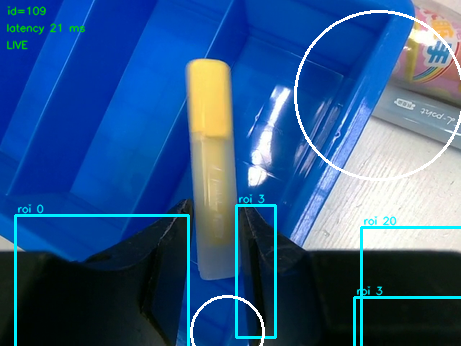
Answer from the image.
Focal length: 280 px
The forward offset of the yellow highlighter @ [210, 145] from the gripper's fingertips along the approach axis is 0.023 m.
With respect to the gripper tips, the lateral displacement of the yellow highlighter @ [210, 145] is 0.002 m to the left.
